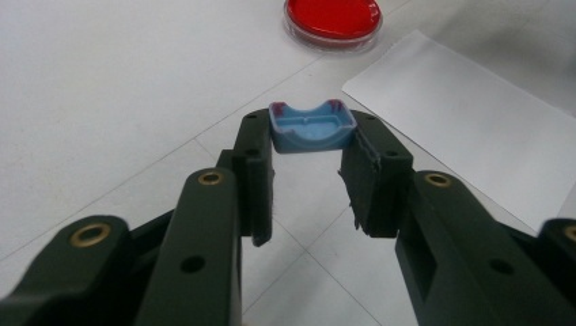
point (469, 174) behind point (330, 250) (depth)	1.2 inches
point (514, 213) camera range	6.4 inches
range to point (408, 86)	8.3 inches
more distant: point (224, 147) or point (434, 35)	point (434, 35)
